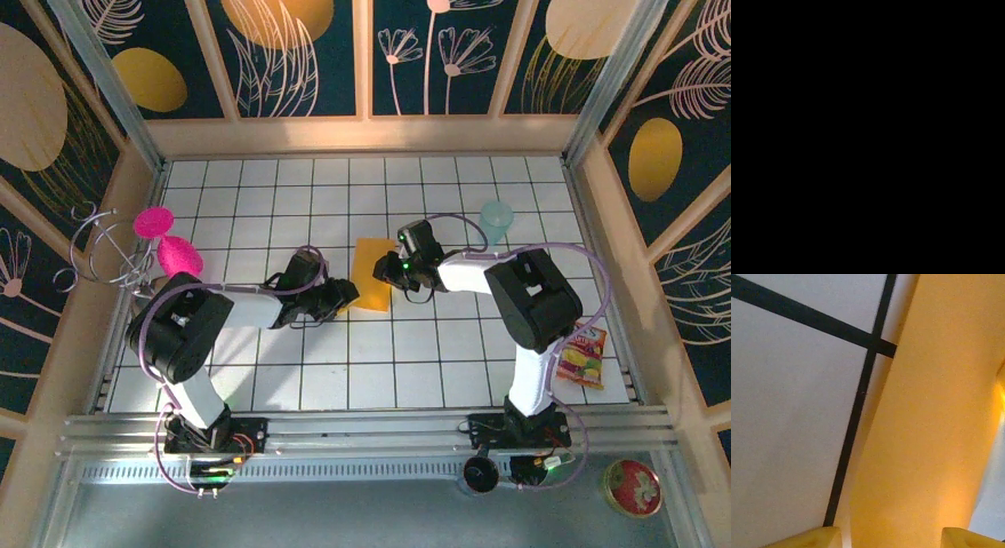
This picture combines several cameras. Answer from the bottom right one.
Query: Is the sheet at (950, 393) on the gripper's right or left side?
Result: Right.
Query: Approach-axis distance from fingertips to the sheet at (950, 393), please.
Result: Roughly 41mm.
